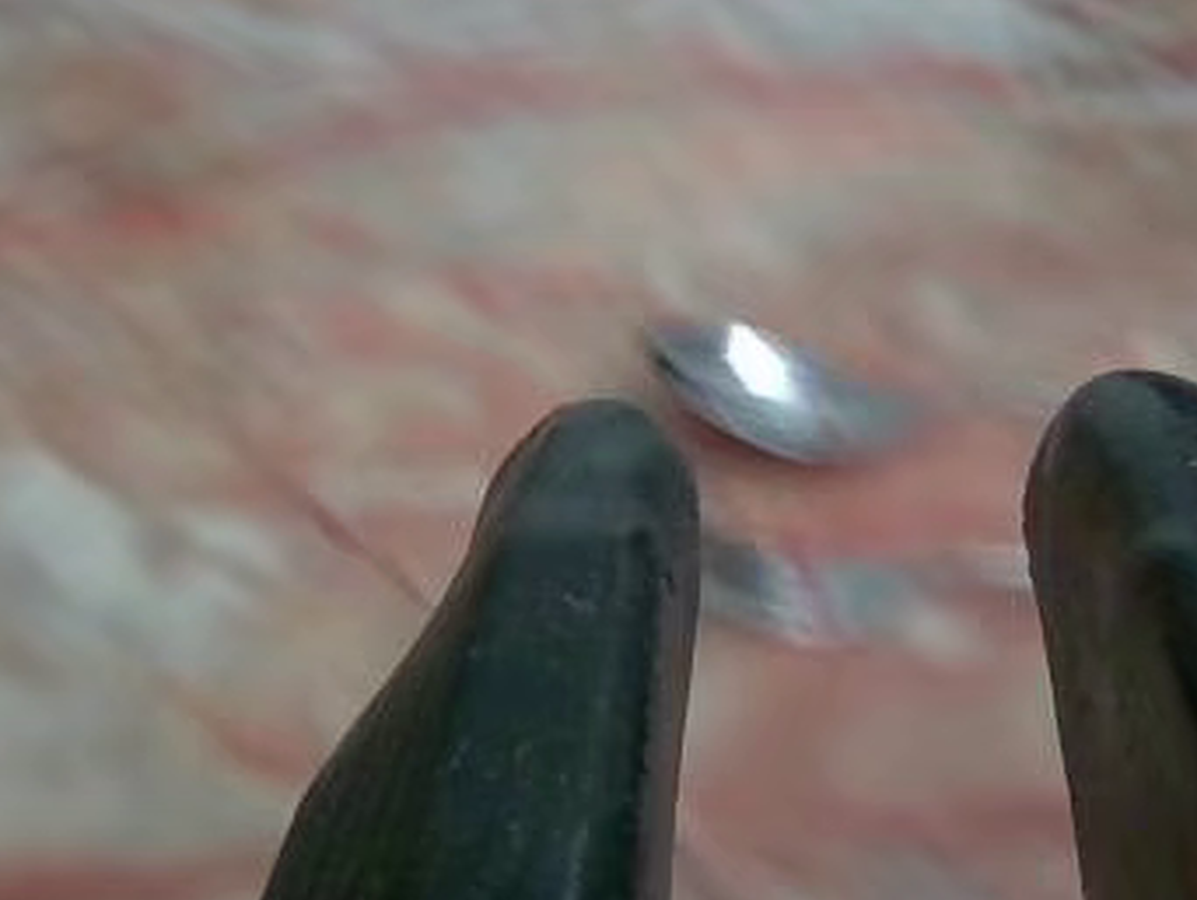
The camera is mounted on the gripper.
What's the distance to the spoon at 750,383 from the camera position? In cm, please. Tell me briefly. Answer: The distance from the camera to the spoon at 750,383 is 30.2 centimetres.
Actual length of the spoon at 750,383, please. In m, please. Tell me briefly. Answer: From one end to the other, the spoon at 750,383 is roughly 0.057 metres.
